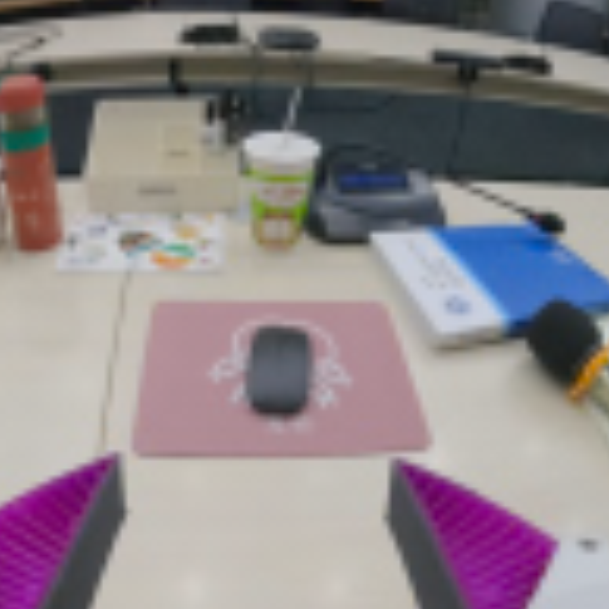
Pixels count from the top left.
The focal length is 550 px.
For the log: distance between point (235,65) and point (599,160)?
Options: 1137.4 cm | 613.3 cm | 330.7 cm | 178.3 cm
178.3 cm
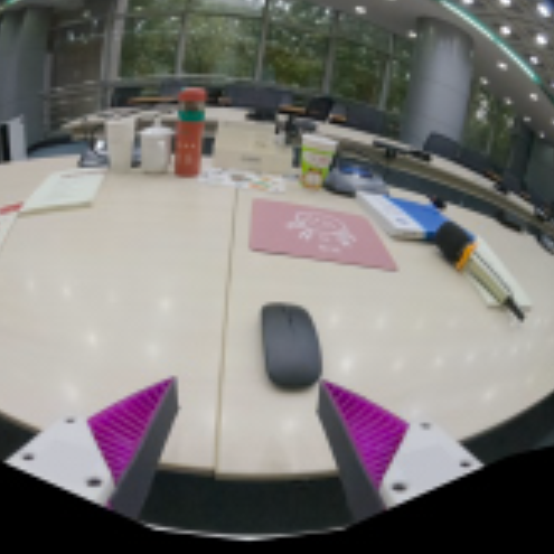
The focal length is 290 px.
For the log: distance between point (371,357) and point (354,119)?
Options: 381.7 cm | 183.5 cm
381.7 cm
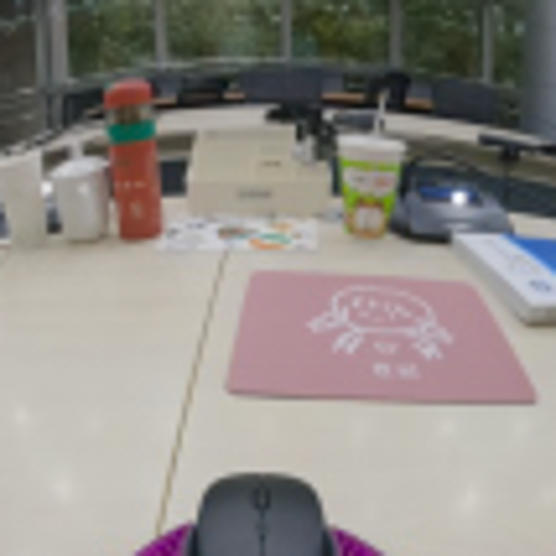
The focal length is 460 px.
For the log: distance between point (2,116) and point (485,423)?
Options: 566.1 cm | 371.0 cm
566.1 cm
